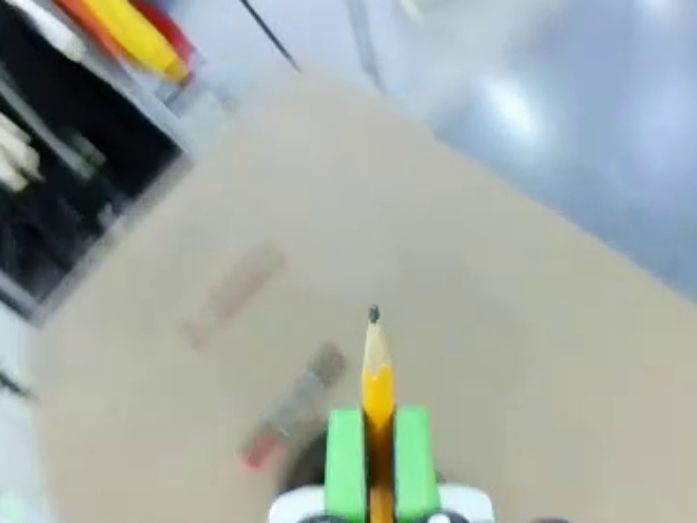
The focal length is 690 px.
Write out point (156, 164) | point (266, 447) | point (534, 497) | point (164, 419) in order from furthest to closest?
point (156, 164)
point (164, 419)
point (266, 447)
point (534, 497)

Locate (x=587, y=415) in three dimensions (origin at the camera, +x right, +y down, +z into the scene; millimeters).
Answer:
(162, 105, 442)

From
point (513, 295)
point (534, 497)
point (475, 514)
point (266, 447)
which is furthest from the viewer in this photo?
point (266, 447)

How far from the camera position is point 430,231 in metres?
0.63

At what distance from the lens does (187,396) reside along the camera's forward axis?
2.266 feet

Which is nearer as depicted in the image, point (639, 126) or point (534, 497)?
point (534, 497)

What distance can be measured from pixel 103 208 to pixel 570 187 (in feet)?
7.27

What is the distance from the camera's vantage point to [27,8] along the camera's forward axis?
1.60m

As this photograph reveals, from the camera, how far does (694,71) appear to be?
5.754 ft

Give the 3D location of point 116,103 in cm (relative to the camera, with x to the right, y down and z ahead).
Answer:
(-66.9, -45.3, 187.8)

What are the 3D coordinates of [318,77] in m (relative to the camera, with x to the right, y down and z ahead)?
(-0.042, -0.249, 0.908)

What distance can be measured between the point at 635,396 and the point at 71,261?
120.33 inches

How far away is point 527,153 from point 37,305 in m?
2.35

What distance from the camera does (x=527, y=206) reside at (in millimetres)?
576

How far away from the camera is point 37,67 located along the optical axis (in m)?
1.69

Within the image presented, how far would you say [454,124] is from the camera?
87.02 inches

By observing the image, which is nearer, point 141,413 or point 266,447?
point 266,447

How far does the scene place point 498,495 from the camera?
44.6 centimetres

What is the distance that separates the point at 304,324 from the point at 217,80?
295.1 centimetres

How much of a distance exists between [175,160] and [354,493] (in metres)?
2.04

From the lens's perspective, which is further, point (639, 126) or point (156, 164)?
point (156, 164)

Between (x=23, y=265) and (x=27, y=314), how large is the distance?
0.45 m

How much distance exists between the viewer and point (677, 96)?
1749 millimetres
